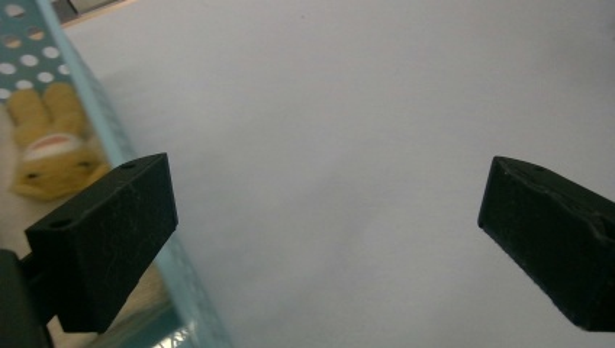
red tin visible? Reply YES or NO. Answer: NO
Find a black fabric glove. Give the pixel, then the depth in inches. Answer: I can't tell, because I don't see any black fabric glove.
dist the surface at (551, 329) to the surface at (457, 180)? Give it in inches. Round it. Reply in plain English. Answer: The surface at (551, 329) and the surface at (457, 180) are 4 inches apart.
